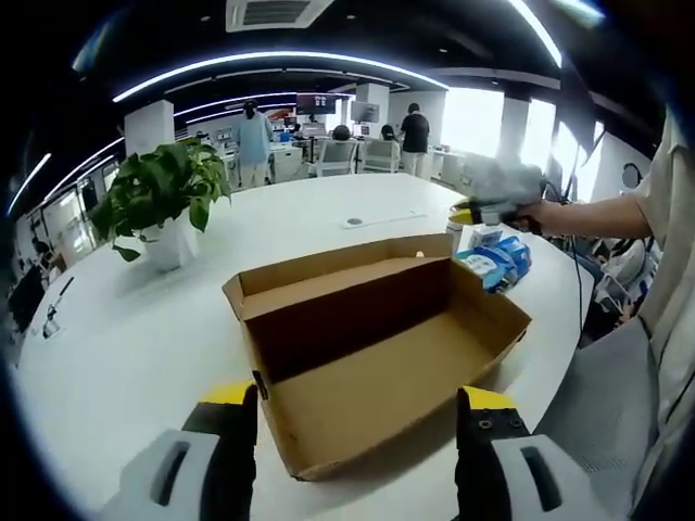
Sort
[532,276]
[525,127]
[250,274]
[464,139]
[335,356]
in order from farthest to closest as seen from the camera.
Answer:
1. [464,139]
2. [525,127]
3. [532,276]
4. [250,274]
5. [335,356]

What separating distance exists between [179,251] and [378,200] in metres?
0.642

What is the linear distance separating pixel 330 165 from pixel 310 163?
38.8 cm

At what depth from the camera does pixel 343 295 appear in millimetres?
253

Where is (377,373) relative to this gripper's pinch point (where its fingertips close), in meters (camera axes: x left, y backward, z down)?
(-0.025, -0.136, 0.059)

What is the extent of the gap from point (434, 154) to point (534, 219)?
437.9 cm

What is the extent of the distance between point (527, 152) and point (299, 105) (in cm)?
396.2

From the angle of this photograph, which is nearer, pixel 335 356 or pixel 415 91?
pixel 335 356

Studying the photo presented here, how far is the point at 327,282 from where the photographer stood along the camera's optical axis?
30.9 cm

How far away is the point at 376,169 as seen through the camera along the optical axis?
310.9 cm

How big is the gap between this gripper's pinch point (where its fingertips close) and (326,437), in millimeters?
131

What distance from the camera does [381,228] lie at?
0.587 meters

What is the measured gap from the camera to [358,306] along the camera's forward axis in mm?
272

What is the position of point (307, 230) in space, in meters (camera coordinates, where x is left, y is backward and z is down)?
(0.127, -0.558, -0.132)

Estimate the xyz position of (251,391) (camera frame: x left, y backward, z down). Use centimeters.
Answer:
(5.4, -9.7, 5.5)

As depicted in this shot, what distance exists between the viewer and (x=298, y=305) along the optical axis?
0.228 meters

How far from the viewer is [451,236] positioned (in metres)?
0.326

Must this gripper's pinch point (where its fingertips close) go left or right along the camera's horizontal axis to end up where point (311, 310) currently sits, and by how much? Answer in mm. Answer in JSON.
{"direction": "left", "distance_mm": 48}

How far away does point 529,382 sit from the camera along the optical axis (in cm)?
23.9

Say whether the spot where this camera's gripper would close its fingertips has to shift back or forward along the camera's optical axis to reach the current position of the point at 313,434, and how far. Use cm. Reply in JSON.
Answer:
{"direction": "forward", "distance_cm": 7.1}

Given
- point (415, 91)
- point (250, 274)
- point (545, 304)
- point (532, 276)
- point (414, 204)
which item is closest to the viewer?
point (250, 274)

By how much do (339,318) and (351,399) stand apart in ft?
0.314

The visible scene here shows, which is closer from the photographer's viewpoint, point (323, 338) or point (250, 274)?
point (323, 338)

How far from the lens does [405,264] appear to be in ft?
1.072

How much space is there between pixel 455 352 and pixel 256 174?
9.260 ft

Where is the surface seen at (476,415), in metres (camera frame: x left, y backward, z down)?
(-0.050, -0.076, 0.056)

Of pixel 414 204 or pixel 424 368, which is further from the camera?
pixel 414 204
